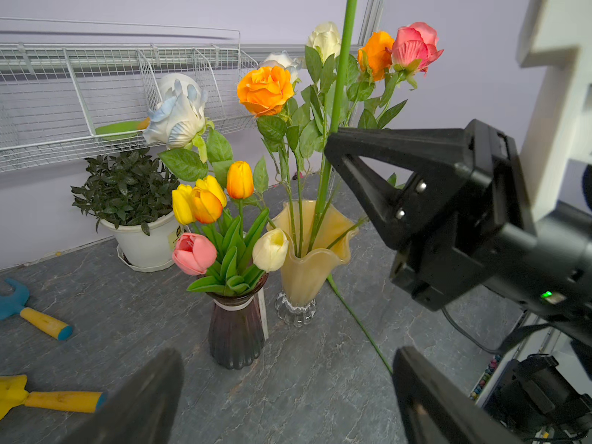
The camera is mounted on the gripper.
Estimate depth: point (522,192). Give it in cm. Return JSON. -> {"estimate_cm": 12.0}
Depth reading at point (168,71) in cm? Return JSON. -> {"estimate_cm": 50.5}
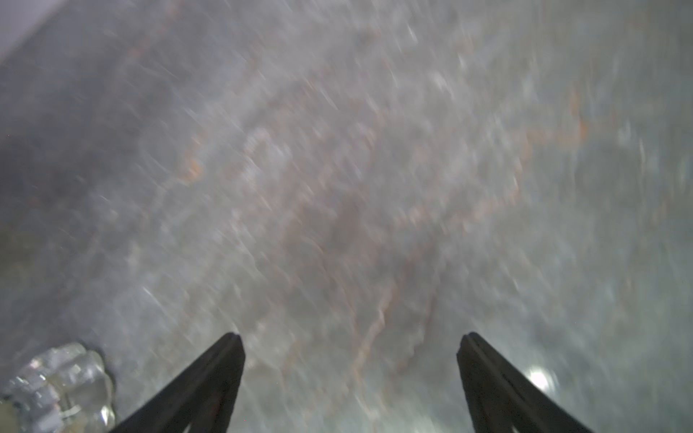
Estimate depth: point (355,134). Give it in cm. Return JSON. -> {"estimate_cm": 16.7}
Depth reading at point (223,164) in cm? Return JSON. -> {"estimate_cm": 18.7}
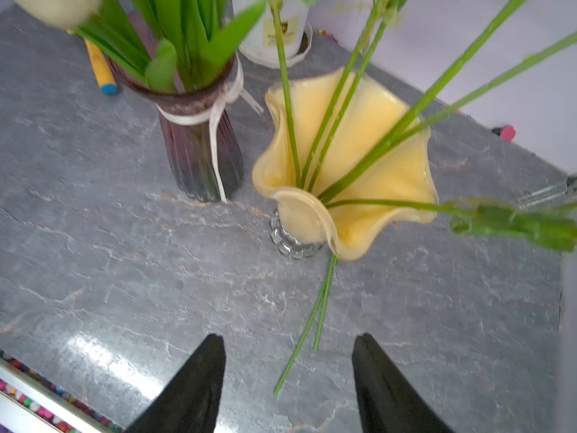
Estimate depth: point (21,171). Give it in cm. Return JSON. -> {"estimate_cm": 35.4}
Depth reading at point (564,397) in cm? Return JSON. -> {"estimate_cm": 38.5}
